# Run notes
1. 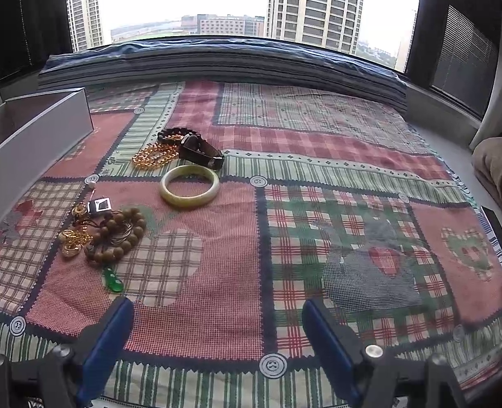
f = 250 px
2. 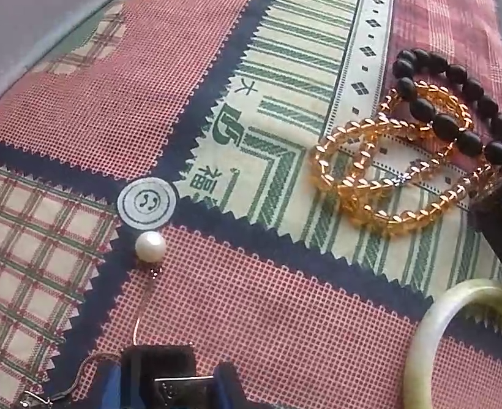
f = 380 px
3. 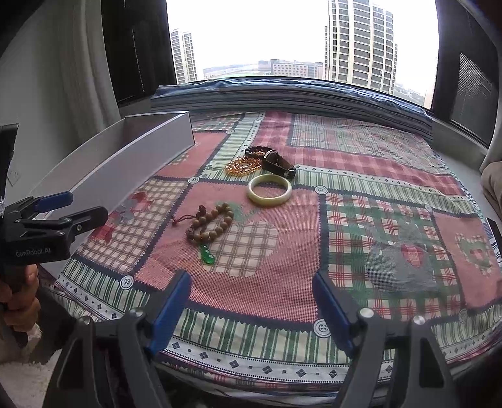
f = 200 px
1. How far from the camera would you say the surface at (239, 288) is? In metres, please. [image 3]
0.22
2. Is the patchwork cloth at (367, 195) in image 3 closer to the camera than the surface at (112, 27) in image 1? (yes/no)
yes
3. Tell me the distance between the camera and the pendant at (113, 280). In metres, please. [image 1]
0.21
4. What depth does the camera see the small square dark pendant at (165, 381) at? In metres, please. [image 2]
0.11
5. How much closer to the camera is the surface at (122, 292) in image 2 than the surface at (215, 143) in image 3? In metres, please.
0.38
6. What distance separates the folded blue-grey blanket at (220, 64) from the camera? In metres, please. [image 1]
0.62
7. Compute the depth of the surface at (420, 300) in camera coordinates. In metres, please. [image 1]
0.23
